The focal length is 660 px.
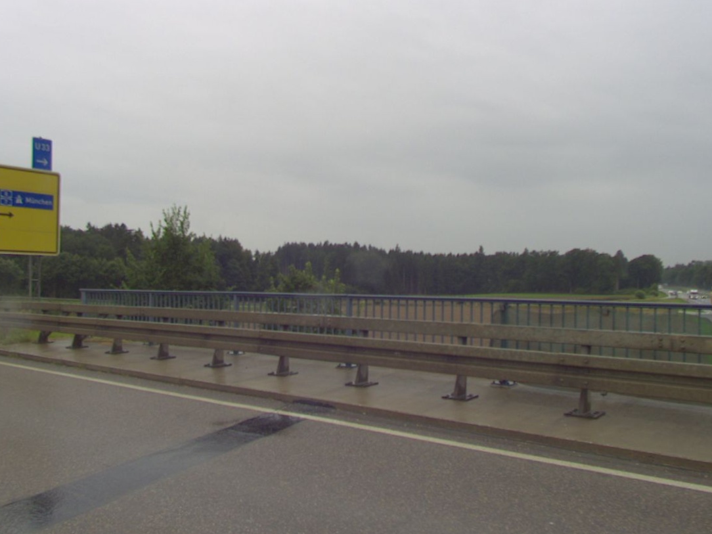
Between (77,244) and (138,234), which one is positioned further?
(138,234)

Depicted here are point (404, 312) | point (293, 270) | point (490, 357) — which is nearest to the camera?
point (490, 357)

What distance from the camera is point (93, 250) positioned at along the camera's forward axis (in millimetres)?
18820

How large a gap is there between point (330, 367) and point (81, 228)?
12414 millimetres

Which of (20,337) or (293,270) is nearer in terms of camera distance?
(20,337)

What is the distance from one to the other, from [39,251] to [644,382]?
17.2 metres

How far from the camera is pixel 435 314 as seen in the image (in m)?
8.52

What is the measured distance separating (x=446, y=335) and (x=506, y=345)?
3.18 ft

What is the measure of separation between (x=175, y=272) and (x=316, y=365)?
54.3ft

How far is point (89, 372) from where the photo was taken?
1005cm

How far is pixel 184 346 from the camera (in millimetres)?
9564

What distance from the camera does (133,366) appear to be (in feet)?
32.4

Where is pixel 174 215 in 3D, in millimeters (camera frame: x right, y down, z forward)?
(-6840, -1854, 24137)

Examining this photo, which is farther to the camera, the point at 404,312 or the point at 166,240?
the point at 166,240

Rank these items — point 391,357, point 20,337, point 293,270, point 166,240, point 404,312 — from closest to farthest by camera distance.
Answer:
point 391,357, point 404,312, point 20,337, point 293,270, point 166,240

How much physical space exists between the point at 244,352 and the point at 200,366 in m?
1.25

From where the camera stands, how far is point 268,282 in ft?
57.5

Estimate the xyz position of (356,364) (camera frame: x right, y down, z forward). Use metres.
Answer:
(0.00, 1.10, 7.67)

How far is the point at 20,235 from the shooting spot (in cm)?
1801

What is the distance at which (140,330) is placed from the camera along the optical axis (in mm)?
10351

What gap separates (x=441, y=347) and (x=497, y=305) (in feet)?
3.87

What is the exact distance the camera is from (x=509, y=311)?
781cm

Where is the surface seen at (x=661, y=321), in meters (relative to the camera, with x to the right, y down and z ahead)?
(3.08, 0.54, 6.91)
